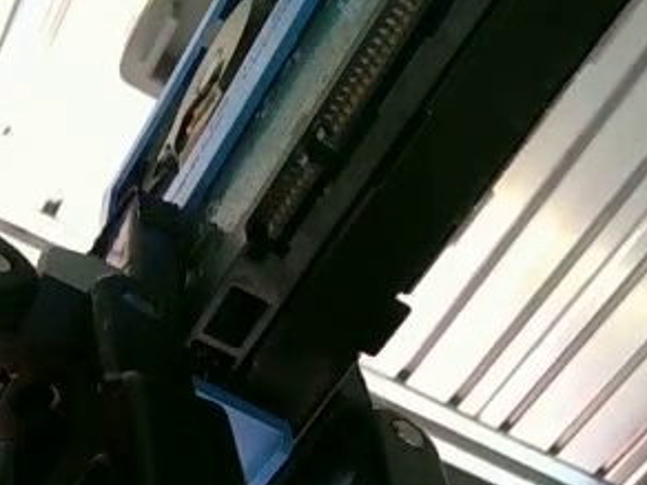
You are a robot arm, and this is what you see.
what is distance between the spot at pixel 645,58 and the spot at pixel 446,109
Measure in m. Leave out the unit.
0.417
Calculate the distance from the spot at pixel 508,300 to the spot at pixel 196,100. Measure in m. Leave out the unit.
0.373
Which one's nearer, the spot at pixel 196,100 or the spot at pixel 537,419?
spot at pixel 196,100
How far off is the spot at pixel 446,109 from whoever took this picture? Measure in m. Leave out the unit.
0.117
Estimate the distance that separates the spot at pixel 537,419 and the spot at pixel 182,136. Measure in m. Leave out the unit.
0.441
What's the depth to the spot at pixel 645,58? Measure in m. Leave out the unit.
0.499
